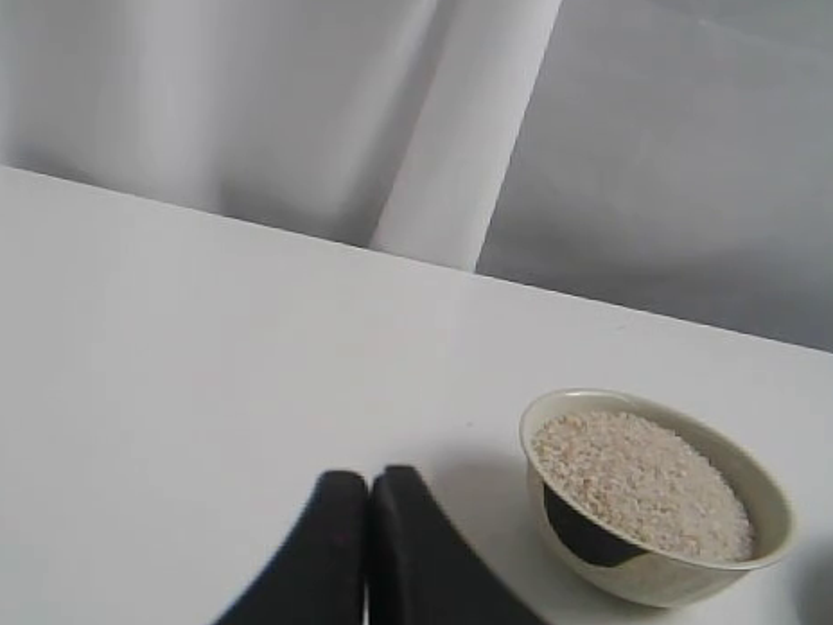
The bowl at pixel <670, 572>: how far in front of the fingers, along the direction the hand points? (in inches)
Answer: About 7.9 in
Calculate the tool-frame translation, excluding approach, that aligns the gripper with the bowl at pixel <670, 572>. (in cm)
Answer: Right by 12.3 cm, down by 14.4 cm
